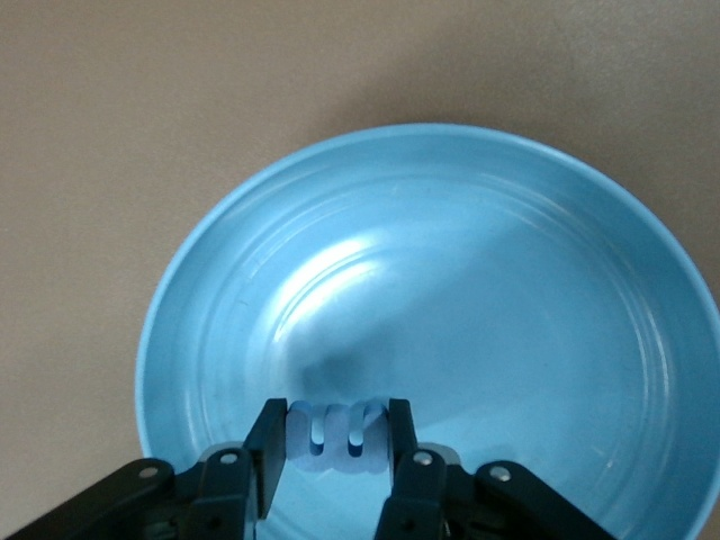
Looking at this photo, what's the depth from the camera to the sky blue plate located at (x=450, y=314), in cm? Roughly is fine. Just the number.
16
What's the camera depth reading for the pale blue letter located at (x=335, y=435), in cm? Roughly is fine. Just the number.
15
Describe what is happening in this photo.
A black gripper holds a small pale blue piece with a wavy edge and two slots between its fingers. Below it is a shiny, round blue plate resting on a plain surface.
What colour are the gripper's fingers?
The gripper's fingers are black.
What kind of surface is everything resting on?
It is a plain, smooth tan or brownish surface.
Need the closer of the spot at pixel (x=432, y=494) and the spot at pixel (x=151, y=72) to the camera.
spot at pixel (x=432, y=494)
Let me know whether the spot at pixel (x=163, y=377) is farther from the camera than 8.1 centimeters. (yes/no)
Yes
